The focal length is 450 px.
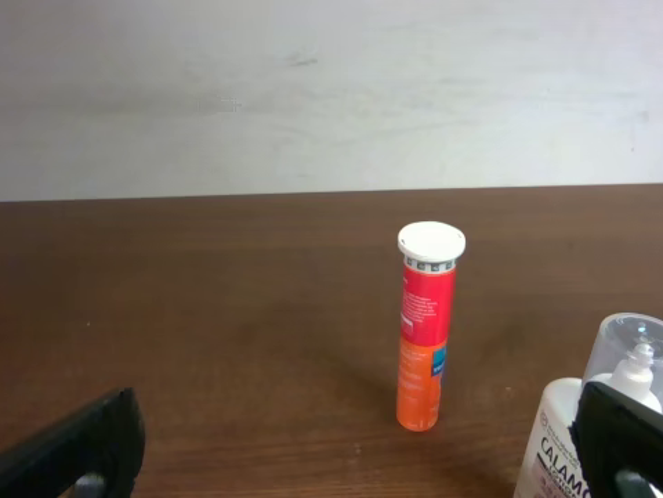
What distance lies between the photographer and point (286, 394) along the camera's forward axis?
32.5cm

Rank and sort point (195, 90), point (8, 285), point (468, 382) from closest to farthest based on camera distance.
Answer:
point (468, 382)
point (8, 285)
point (195, 90)

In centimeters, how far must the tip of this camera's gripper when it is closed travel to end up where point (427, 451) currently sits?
21.2

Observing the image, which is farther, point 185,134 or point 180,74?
point 185,134

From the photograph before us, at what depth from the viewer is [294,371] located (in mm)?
345

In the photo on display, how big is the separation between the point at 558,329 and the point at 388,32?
39.4cm

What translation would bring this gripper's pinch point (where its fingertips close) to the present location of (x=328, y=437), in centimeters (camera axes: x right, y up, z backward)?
(-0.8, -8.9, -19.7)

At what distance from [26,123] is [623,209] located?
78.1 centimetres

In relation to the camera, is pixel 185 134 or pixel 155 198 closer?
pixel 185 134

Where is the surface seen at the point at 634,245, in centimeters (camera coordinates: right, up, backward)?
(34.0, 0.4, -47.7)

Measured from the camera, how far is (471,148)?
23.91 inches

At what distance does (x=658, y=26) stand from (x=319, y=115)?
0.438 meters

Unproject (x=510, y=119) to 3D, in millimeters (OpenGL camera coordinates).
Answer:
(241, 174, -587)

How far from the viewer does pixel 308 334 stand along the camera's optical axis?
15.00 inches

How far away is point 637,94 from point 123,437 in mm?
697

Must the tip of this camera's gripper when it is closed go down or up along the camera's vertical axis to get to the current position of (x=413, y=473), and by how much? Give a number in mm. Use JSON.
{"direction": "down", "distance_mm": 101}

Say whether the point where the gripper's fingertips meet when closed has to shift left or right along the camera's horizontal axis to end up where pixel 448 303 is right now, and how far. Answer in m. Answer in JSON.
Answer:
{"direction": "right", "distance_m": 0.058}

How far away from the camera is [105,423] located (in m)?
0.086

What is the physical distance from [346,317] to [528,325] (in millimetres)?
158

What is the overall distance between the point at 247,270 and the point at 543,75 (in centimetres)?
44.4

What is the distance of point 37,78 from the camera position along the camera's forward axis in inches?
22.70

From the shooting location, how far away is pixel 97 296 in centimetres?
44.6

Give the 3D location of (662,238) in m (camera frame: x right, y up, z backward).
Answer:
(0.381, 0.012, -0.486)

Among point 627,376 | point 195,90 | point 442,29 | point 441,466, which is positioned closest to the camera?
point 627,376

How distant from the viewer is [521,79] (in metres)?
0.561

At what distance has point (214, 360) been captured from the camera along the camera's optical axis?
0.362m

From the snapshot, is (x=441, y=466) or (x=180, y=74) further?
(x=180, y=74)
